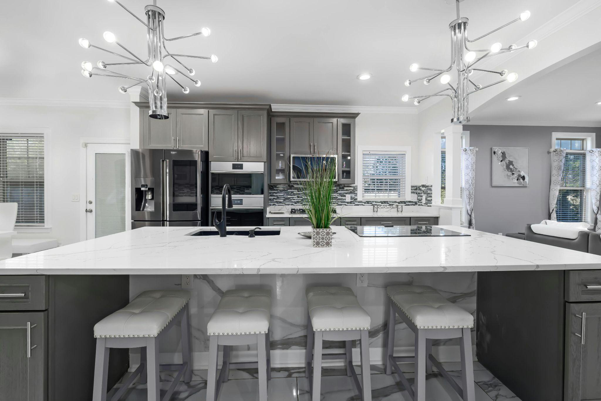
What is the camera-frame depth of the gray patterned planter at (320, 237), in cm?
161.2
